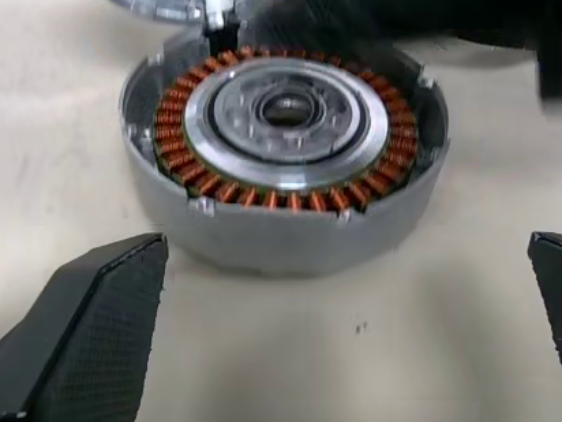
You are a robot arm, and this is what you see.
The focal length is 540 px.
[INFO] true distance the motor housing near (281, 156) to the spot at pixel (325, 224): 0.026 metres
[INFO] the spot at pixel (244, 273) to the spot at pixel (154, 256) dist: 0.046 metres
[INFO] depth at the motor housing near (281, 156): 0.135 metres
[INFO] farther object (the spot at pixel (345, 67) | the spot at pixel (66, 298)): the spot at pixel (345, 67)
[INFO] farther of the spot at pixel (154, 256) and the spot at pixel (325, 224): the spot at pixel (325, 224)
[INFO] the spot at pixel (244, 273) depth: 0.137 metres
